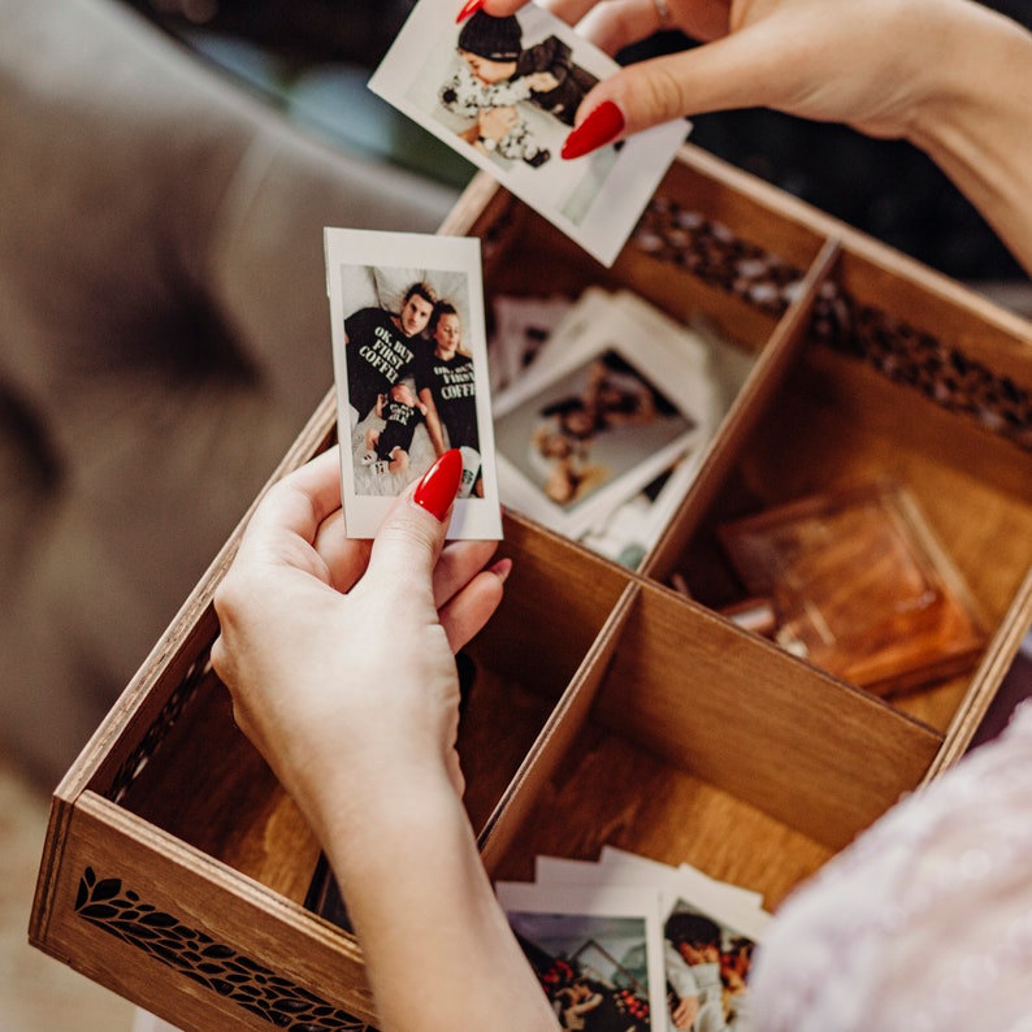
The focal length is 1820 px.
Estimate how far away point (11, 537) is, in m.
0.657
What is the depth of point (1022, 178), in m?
0.548
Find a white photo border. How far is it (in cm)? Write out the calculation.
Location: (475, 342)
Edges: (394, 233), (449, 537)
Span in the image = sqrt((449 - 394)^2 + (537 - 233)^2) = 309 px
True span: about 8.5 cm
Distance from the camera = focal length * true span / span in the image = 1820 * 8.5 / 309 = 50.1 cm
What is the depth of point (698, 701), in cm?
51.5
